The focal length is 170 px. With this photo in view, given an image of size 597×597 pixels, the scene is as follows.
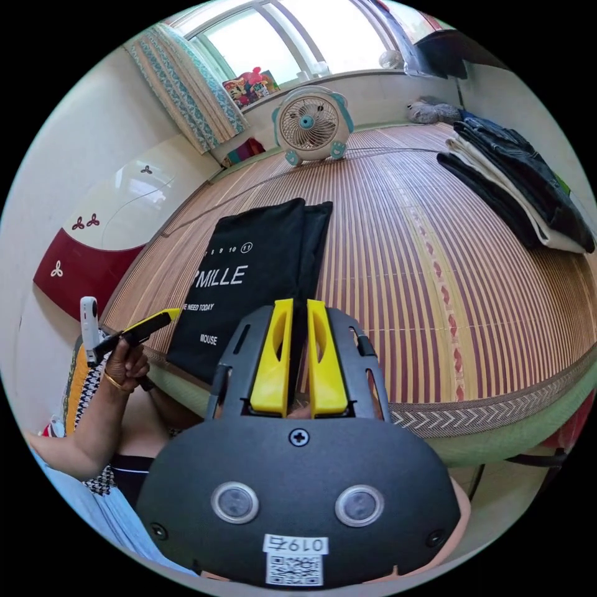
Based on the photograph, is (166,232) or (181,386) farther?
(166,232)

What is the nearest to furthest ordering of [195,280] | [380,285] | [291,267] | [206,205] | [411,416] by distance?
1. [411,416]
2. [380,285]
3. [291,267]
4. [195,280]
5. [206,205]

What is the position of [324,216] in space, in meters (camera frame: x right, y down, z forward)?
(0.053, -0.179, 0.334)

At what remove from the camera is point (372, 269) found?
0.805 ft

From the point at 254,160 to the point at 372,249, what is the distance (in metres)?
1.629

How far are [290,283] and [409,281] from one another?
17.1 centimetres

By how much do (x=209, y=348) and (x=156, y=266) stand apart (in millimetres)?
827

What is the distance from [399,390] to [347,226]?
294mm

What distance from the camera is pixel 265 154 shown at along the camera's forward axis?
123.0 cm

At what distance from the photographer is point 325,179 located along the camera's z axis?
47.0cm

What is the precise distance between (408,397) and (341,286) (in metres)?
0.173

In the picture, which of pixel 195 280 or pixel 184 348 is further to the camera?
pixel 195 280

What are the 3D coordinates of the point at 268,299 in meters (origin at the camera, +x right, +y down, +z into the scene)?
(-0.048, -0.005, 0.270)

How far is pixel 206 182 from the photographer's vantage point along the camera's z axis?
4.529 ft

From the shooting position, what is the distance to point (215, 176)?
4.846 feet

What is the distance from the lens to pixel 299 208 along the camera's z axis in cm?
34.4

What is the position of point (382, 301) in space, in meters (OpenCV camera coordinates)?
(0.111, -0.002, 0.215)

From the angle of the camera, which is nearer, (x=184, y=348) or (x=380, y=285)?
(x=380, y=285)

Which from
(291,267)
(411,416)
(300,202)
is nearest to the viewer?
(411,416)

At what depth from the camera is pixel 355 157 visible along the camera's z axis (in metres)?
0.515

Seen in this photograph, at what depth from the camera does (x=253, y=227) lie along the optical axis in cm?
40.6

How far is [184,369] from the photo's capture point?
0.285m

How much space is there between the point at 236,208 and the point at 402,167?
60.5 cm
